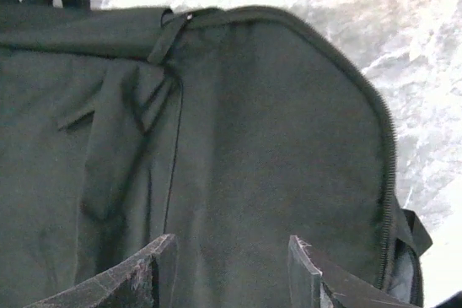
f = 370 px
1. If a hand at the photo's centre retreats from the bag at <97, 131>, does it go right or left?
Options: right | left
right
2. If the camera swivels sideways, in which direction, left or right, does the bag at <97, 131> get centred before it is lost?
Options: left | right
left
